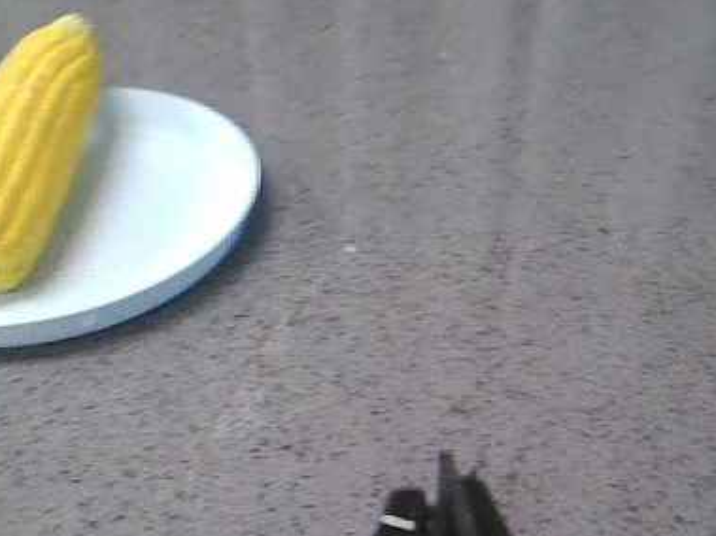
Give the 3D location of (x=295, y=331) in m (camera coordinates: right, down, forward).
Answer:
(-0.025, 0.025, 0.375)

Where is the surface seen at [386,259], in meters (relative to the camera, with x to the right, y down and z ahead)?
(0.013, -0.004, 0.411)

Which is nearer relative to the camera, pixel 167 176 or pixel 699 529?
pixel 699 529

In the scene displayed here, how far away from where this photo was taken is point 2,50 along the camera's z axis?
0.582 meters

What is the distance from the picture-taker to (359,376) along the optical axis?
0.353 meters

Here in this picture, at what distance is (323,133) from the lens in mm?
499

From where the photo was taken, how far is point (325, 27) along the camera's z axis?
60.5cm

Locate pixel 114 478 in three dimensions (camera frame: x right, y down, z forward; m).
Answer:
(-0.082, 0.071, 0.319)

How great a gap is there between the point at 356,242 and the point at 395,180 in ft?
0.177

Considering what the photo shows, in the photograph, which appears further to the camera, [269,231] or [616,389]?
[269,231]

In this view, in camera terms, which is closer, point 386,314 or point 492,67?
point 386,314

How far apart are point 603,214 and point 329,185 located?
0.133 meters

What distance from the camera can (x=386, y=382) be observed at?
35.1 centimetres

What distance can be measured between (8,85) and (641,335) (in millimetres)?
293

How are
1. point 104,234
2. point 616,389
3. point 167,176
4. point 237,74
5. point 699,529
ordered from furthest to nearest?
1. point 237,74
2. point 167,176
3. point 104,234
4. point 616,389
5. point 699,529

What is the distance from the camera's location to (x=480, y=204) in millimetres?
443

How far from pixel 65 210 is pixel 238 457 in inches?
7.02

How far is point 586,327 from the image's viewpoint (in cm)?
37.2

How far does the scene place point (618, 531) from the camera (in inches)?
11.55

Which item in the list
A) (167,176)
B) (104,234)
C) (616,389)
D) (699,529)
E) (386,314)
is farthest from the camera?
(167,176)

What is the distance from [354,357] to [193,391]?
6.2 centimetres

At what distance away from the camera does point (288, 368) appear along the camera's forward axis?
0.358 m

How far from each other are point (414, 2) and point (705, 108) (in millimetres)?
216
